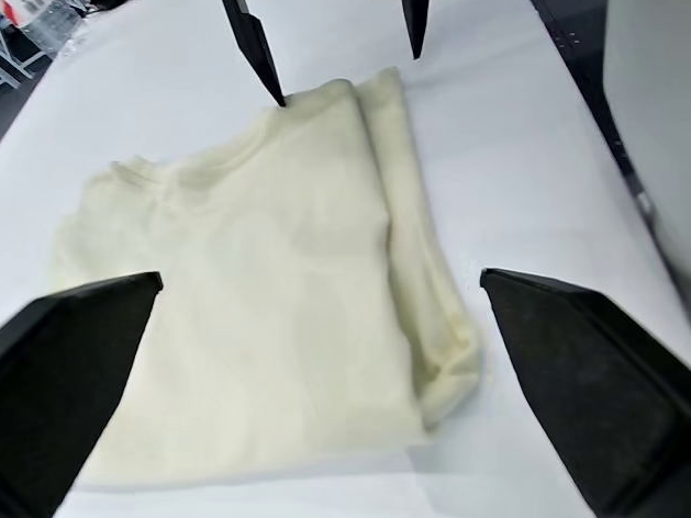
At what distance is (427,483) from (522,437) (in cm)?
4.3

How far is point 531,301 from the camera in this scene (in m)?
0.074

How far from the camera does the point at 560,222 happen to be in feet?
0.547

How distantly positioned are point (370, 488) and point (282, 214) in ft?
0.546

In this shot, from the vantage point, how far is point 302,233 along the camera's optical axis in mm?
215

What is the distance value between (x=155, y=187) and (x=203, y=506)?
10.08 inches

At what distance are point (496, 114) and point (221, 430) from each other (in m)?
0.245

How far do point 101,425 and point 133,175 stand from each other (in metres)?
0.318

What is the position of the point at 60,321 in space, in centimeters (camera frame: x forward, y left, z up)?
(6.1, 5.3, -1.2)

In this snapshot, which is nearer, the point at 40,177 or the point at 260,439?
the point at 260,439

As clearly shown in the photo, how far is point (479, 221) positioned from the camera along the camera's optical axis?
180 millimetres

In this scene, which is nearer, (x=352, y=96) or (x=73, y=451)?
(x=73, y=451)

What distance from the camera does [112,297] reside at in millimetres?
77

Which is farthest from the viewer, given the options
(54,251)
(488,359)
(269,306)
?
(54,251)

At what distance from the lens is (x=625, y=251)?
150 mm

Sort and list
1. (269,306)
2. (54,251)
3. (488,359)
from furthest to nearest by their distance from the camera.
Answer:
(54,251) → (269,306) → (488,359)

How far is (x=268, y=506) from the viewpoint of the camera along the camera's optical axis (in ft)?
0.510

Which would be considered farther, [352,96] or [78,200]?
[78,200]

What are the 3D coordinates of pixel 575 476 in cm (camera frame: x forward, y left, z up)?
(6.2, -4.4, -4.2)

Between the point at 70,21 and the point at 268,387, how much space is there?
2.590 feet

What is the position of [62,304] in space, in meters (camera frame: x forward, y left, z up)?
(0.063, 0.054, -0.009)

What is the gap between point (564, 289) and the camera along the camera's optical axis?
0.067 meters

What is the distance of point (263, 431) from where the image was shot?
171 millimetres
